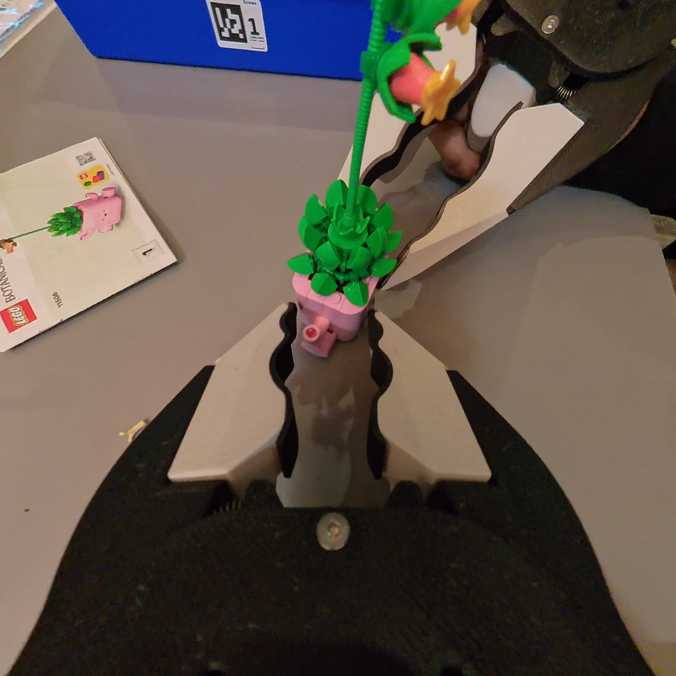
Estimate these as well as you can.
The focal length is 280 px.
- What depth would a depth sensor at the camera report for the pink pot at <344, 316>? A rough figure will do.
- 13 cm.
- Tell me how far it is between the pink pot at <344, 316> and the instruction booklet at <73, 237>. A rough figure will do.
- 19 cm.
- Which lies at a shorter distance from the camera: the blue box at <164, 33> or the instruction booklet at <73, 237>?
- The instruction booklet.
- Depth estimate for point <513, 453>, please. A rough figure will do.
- 7 cm.
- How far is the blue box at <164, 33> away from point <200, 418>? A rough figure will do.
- 32 cm.
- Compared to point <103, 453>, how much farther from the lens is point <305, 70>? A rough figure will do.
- 10 cm.
